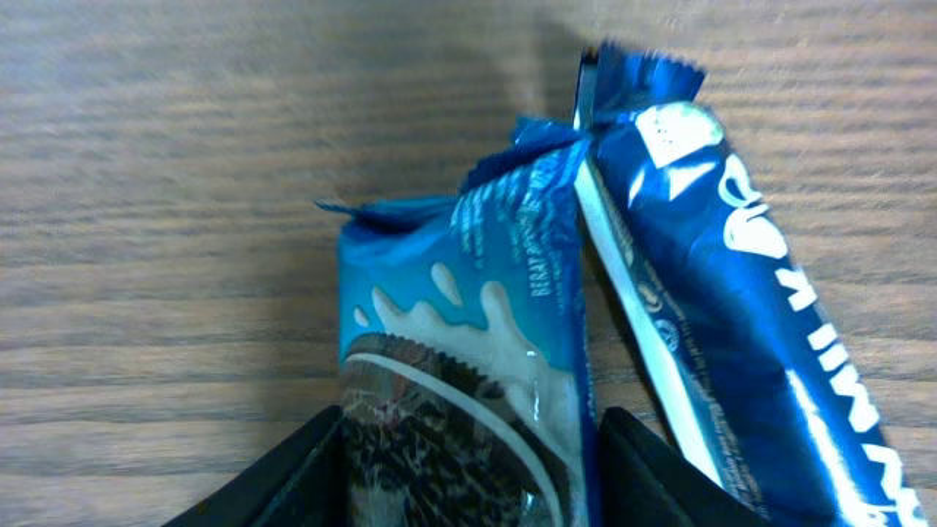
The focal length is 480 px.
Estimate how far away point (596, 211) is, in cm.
9.9
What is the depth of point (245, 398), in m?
0.11
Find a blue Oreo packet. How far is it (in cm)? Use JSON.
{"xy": [470, 404], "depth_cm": 6.9}
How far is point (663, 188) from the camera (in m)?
0.09
